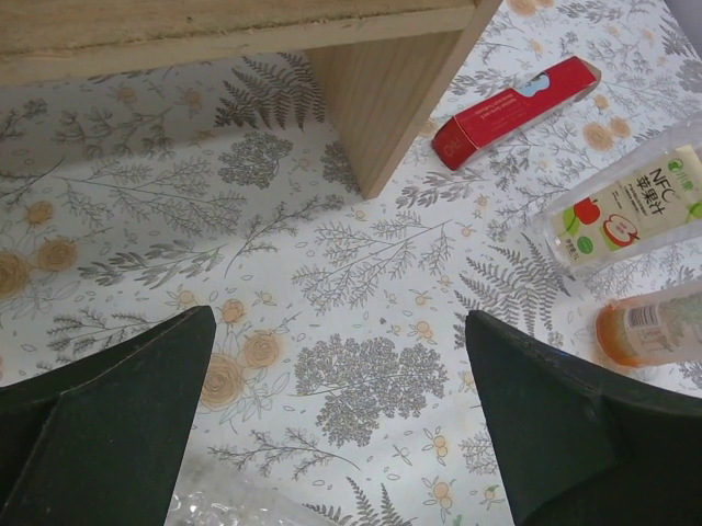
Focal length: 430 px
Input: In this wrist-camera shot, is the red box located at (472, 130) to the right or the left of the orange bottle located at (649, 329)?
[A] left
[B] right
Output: [A] left
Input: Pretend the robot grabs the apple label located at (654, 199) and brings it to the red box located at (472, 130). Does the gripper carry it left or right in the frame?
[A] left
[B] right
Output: [A] left
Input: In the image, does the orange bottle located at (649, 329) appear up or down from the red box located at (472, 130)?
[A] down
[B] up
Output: [A] down
